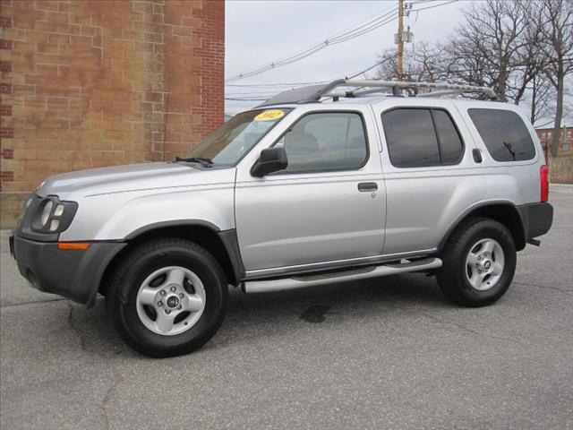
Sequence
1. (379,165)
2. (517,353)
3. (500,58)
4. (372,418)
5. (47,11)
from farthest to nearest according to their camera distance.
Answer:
(500,58), (47,11), (379,165), (517,353), (372,418)

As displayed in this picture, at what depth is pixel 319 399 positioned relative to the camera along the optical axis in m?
3.13

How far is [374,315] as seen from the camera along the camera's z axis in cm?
473

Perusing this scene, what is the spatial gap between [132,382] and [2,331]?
1819 mm

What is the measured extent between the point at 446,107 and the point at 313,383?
305 centimetres

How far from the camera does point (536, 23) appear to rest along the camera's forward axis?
3675cm

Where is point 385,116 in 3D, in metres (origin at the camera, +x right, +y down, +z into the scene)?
(0.89, -0.89, 4.67)

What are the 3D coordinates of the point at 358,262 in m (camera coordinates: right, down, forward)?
(0.62, 0.41, 4.47)

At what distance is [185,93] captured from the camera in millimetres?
11492

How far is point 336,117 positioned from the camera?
4.46 metres

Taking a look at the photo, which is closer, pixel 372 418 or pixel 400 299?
pixel 372 418

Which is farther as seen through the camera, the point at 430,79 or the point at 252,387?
the point at 430,79

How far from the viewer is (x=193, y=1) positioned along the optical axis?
11344mm

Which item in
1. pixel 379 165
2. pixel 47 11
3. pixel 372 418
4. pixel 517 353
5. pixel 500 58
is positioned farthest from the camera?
pixel 500 58

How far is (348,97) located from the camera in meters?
4.95

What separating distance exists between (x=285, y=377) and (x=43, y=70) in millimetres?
9367

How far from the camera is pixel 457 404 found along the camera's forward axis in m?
3.04

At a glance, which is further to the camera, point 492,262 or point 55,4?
point 55,4

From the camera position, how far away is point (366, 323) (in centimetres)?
451

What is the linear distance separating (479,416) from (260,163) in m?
2.22

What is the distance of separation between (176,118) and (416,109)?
7642 millimetres

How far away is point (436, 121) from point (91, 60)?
8.27 m

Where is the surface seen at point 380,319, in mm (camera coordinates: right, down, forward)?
(838, 935, 4629)
